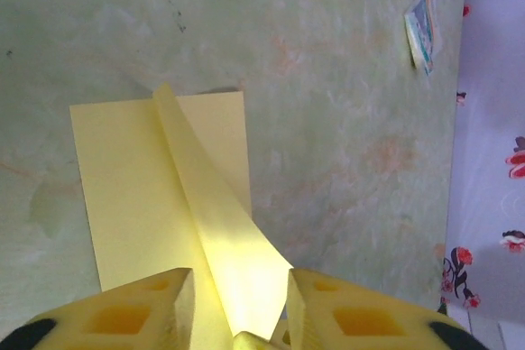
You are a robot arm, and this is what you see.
### Report the distance the paper located at (142, 229) lies ahead of the fingertips along the gripper's heading. Answer in cm. Tell me briefly.
About 5.6 cm along the axis.

### Which side of the fingers is the paper located at (142, 229) on, and how far over? Answer in cm. Tell me briefly.
Roughly 4.5 cm left.

